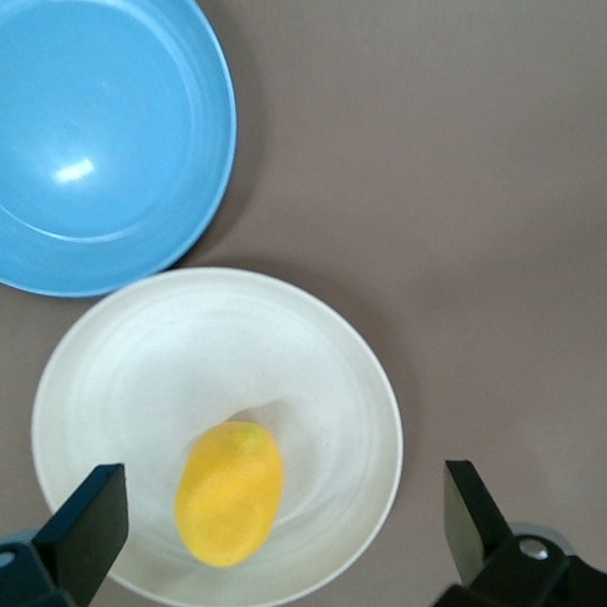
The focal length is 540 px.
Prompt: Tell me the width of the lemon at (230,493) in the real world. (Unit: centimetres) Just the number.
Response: 5.8

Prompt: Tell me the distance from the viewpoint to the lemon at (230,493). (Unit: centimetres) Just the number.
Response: 28.5

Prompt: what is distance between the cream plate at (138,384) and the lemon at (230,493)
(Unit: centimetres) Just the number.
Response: 9.4

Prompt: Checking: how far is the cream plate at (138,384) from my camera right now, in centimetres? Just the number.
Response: 33.4

